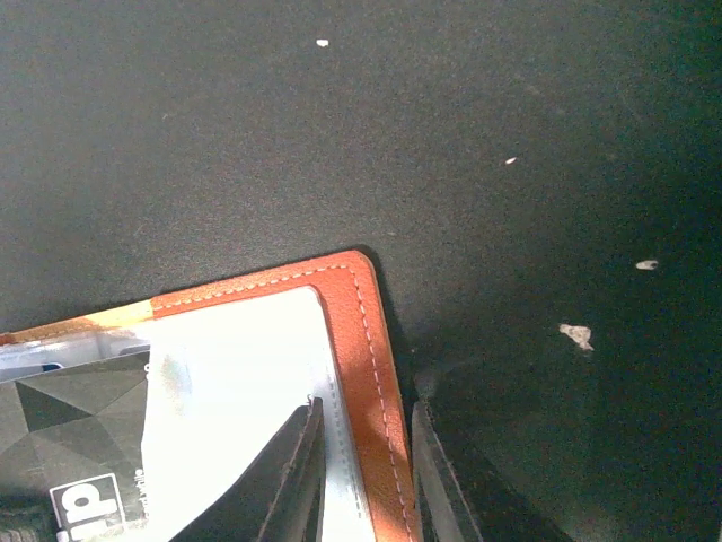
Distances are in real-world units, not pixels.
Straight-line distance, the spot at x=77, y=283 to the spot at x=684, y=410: 0.14 m.
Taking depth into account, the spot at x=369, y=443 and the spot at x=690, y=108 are 0.09 m apart.
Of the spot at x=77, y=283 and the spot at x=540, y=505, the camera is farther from the spot at x=77, y=283.
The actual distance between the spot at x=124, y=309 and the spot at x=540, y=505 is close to 0.11 m.
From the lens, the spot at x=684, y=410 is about 0.08 m away.
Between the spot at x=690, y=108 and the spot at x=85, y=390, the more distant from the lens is the spot at x=85, y=390.
